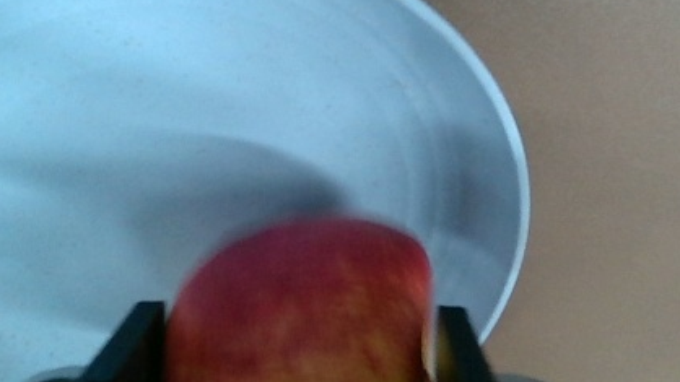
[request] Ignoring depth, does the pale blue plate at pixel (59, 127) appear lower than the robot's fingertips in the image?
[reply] No.
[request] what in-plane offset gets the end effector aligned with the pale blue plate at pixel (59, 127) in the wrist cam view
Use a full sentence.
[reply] In the wrist camera view, aligning the jaws with the pale blue plate at pixel (59, 127) takes a move of 5.9 centimeters to the left and 6.0 centimeters up.
